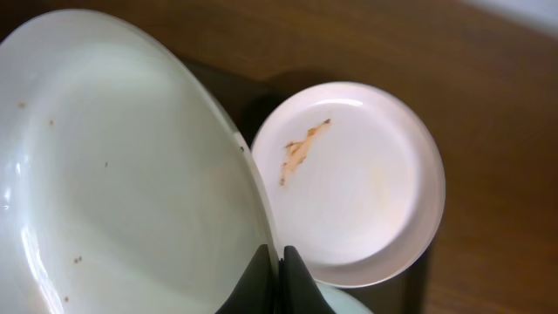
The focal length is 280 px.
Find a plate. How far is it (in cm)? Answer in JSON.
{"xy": [345, 153], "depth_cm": 28.7}
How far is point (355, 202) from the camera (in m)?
0.280
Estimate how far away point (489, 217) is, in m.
0.313
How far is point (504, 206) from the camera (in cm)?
32.0
